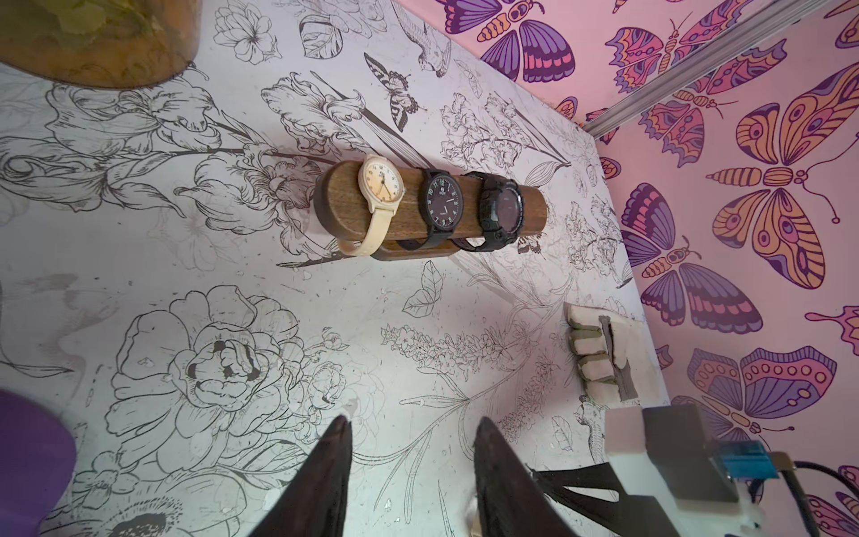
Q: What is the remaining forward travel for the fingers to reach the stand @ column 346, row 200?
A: Roughly 4.9 in ahead of the tips.
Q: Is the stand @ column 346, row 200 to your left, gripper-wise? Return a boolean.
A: true
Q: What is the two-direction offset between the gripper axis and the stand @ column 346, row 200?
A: Go 1.7 in left and 1.4 in up.
